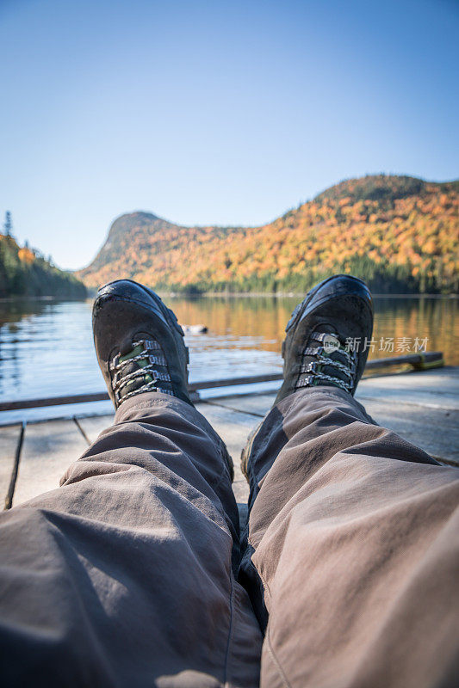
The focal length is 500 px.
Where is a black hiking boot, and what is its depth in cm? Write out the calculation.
Position in the image: (325, 340)
Edges: (246, 476), (360, 279)
Size in the image = sqrt((360 - 246)**2 + (476 - 279)**2) = 228 px
Real size ~ 26.0 cm
Depth = focal length * real size / size in the image = 500 * 26.0 / 228 = 57.0 cm
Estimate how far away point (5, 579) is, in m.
0.201
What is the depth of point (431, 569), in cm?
19.1
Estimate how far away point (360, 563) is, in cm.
21.1
